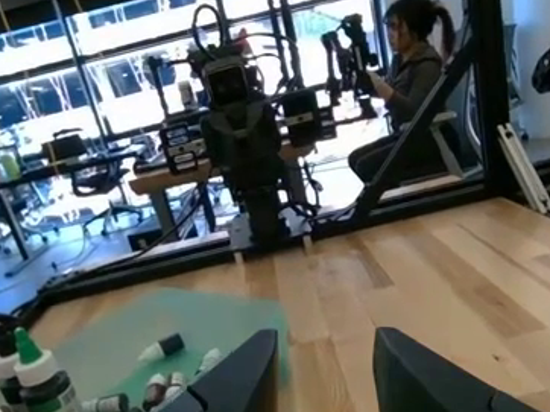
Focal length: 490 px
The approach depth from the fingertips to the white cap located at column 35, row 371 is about 20 centimeters.
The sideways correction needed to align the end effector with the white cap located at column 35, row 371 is 19 centimeters left.
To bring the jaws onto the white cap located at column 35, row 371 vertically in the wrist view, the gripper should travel 13 centimeters down.
